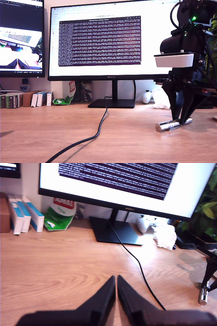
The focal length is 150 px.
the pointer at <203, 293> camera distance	16.6 in.
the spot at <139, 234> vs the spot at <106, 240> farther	The spot at <139, 234>.
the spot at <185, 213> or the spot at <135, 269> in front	The spot at <135, 269>.
